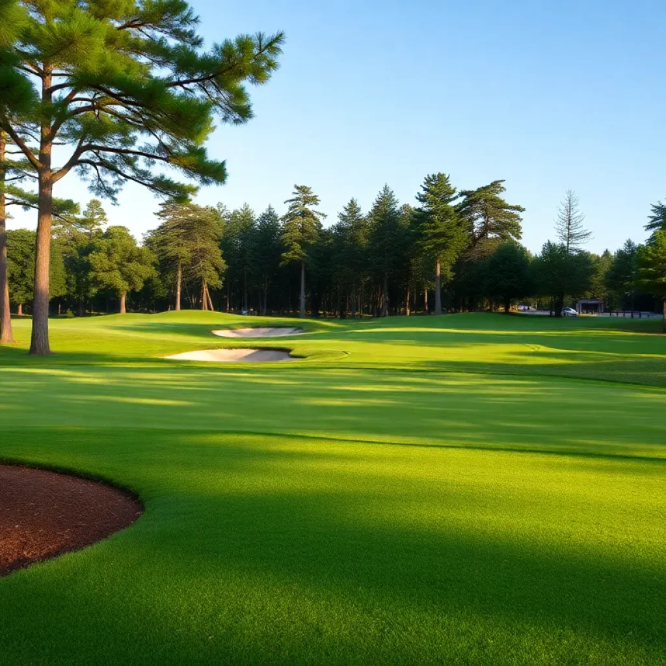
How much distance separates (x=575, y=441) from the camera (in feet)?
27.3

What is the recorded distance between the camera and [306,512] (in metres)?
4.93

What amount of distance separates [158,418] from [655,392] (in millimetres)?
14529

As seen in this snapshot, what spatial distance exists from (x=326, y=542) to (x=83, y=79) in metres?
15.9

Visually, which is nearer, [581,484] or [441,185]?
[581,484]

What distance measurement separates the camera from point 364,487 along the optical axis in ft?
18.7

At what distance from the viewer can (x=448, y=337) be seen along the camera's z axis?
139 ft

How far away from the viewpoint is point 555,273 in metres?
68.2

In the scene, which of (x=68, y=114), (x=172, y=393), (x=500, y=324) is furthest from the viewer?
(x=500, y=324)

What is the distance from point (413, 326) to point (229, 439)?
4762 cm

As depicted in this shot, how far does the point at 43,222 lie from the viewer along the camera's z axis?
2606 centimetres

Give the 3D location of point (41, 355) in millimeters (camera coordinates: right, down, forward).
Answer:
(-13167, 1015, 27391)

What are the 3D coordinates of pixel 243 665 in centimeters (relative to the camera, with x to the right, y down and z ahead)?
(-42, 157, 285)

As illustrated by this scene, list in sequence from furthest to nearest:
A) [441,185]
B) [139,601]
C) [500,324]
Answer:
1. [441,185]
2. [500,324]
3. [139,601]

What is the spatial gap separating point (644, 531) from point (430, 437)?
166 inches

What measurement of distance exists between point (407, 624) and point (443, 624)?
0.61ft

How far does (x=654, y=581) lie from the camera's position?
3.67 m

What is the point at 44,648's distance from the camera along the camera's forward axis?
3006mm

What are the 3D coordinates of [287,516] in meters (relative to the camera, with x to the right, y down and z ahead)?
(-0.36, 1.46, 4.84)

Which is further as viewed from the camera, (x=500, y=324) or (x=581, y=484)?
(x=500, y=324)

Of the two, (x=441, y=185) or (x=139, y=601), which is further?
(x=441, y=185)

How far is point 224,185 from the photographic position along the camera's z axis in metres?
21.7

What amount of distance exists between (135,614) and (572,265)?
71478 millimetres
